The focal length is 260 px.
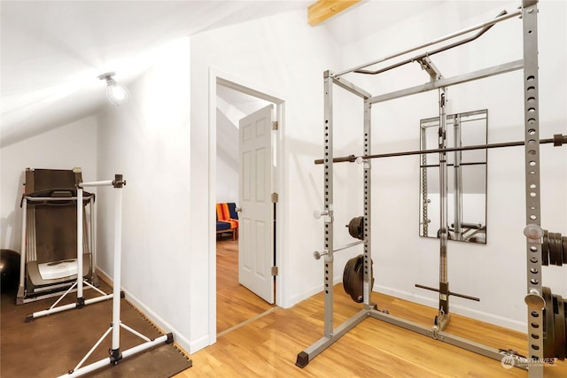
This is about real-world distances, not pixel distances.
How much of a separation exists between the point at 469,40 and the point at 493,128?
3.53 ft

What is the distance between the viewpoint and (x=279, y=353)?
1.93m

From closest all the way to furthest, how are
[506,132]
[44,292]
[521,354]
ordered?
1. [521,354]
2. [506,132]
3. [44,292]

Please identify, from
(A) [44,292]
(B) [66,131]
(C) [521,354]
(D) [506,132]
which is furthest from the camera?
(B) [66,131]

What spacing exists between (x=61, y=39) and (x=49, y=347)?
87.9 inches

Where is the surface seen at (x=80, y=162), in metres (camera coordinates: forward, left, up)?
(3.85, 2.98, 0.39)

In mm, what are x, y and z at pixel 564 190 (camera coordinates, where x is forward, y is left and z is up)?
(1979, -2119, -13)

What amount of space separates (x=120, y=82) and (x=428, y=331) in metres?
3.55

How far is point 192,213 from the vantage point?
1.94 metres

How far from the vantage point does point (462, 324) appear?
230cm

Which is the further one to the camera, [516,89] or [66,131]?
[66,131]

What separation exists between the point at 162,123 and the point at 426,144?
2.53 metres

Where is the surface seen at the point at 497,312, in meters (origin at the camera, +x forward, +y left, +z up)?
(2.27, -1.85, -1.06)

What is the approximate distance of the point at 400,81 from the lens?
2.84 meters

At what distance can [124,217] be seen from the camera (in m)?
2.99

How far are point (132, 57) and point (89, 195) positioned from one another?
214 cm

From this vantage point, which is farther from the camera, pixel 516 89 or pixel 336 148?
pixel 336 148

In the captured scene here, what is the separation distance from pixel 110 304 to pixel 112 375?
4.20 ft

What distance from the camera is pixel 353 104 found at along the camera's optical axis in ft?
10.6

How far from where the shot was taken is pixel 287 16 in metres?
2.73

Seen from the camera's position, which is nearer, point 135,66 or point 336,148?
point 135,66

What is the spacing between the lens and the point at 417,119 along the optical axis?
272 cm

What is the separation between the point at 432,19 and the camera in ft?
8.53
